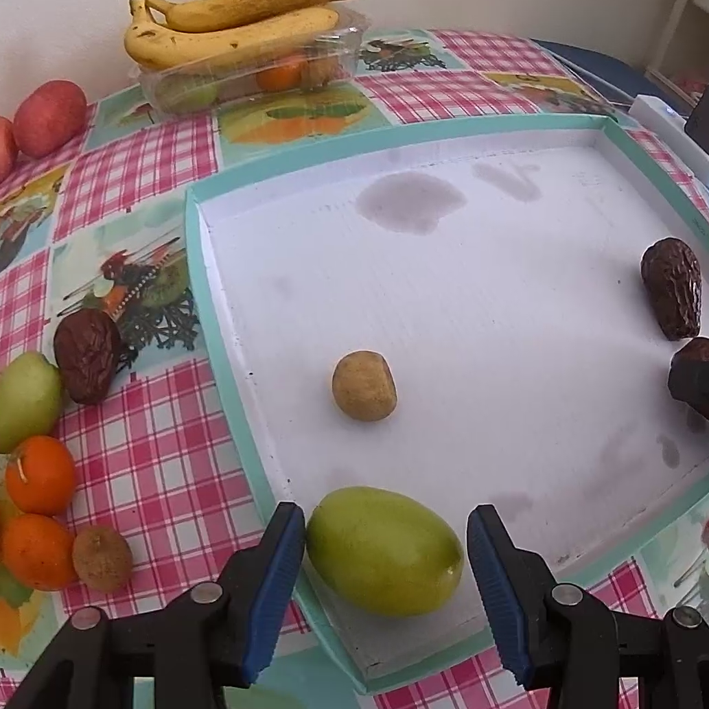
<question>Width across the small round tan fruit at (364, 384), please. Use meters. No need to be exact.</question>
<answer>That'd be about 0.02 meters.</answer>
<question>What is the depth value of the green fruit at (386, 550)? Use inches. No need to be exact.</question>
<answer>It's roughly 4 inches from the lens.</answer>
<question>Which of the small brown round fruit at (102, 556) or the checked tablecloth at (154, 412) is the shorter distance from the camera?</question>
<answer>The closer one is the small brown round fruit.</answer>
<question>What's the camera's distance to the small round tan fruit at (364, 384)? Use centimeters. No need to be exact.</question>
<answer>Around 15 centimeters.</answer>
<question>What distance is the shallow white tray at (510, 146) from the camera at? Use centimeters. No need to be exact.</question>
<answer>It's 23 centimeters away.</answer>
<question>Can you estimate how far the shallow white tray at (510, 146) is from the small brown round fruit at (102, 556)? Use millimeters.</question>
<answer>Around 312 millimeters, point to point.</answer>
